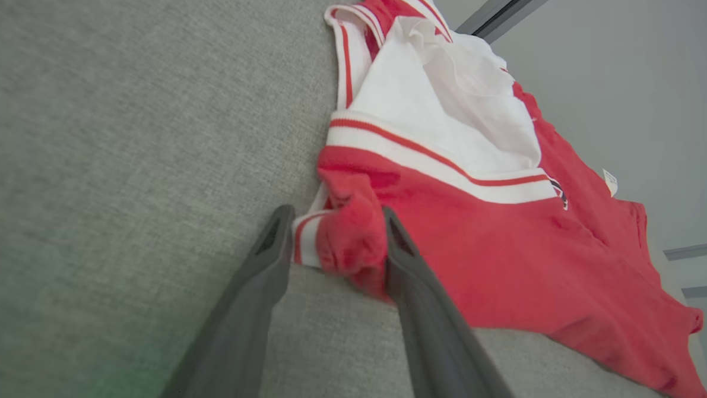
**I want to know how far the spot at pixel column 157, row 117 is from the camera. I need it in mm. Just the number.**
91

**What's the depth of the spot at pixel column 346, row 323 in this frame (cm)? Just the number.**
10.3

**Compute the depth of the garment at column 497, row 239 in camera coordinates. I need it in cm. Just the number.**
15.4

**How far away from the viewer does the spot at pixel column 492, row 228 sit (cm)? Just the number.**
15.4

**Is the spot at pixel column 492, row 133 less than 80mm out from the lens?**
no

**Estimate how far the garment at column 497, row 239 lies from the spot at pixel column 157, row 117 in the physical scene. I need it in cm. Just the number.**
16.1

